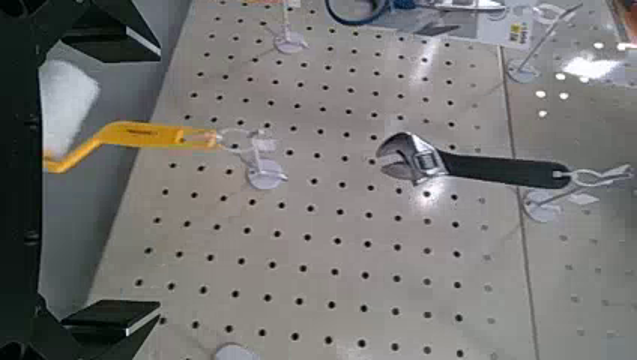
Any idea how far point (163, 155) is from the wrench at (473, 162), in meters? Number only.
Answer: 0.293
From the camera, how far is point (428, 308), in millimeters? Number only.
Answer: 293
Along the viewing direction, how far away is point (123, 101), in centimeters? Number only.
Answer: 38.9
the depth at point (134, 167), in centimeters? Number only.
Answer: 32.8
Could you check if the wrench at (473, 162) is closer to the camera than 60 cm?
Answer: Yes.
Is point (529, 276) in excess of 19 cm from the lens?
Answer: Yes.
